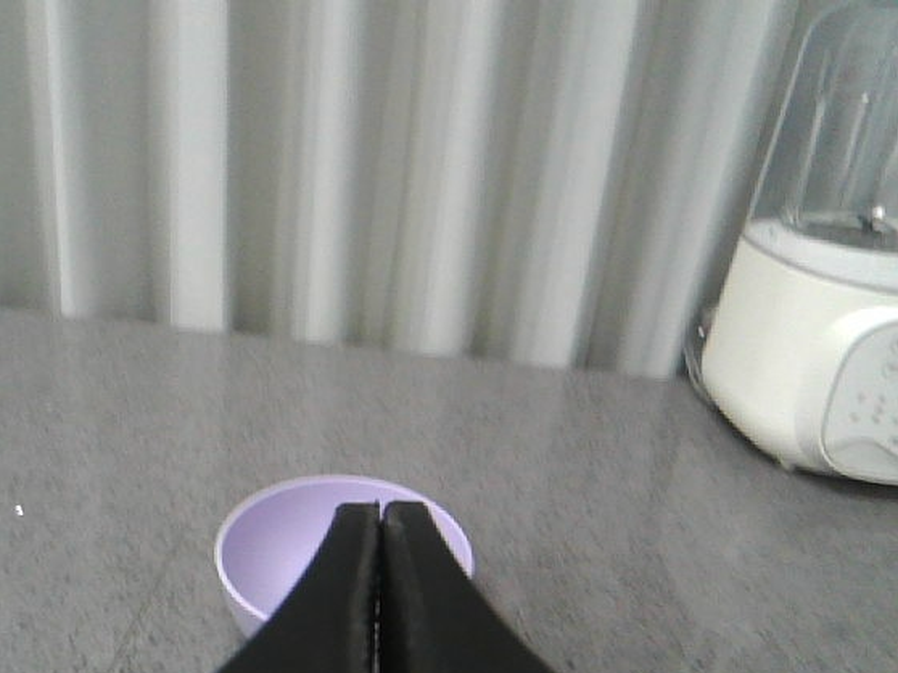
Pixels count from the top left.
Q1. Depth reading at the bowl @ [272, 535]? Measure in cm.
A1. 45.6

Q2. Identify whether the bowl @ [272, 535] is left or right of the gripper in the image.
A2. left

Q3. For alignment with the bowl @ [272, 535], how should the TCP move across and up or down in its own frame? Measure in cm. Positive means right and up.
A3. [-6.0, -18.6]

